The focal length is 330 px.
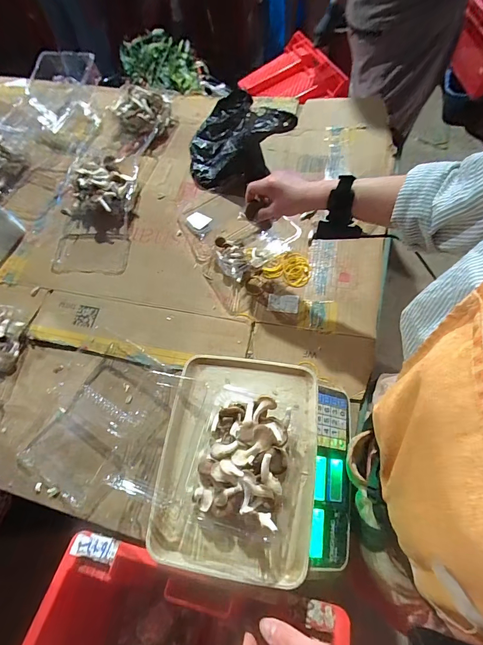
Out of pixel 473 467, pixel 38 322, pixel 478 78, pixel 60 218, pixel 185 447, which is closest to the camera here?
pixel 473 467

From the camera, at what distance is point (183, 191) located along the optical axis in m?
0.778

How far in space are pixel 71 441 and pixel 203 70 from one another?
1.744 metres

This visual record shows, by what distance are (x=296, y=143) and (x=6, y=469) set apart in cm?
91.4

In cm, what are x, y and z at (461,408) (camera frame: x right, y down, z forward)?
(15.2, 5.9, 23.0)

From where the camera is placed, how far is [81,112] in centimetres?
85.6

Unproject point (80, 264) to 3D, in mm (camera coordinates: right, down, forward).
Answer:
(-348, -125, 722)

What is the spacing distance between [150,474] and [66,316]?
0.356 m

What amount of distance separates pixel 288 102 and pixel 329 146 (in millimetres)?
195

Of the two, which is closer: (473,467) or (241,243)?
(473,467)

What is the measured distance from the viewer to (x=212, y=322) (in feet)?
2.152

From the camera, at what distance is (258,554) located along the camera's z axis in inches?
17.15

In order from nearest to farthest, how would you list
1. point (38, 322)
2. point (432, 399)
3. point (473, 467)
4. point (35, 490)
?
point (473, 467), point (432, 399), point (35, 490), point (38, 322)

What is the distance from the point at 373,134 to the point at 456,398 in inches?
30.73

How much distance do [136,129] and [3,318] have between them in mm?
536

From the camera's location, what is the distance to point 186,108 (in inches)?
33.29

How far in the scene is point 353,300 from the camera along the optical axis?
2.136 ft

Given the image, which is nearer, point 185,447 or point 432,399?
point 432,399

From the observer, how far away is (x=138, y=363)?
63.3 centimetres

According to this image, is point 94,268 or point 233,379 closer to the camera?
point 233,379

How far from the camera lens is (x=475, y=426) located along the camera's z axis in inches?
8.59

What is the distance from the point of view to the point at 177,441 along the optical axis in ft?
1.647

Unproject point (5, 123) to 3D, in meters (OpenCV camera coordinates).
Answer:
(-0.542, -0.457, 0.765)
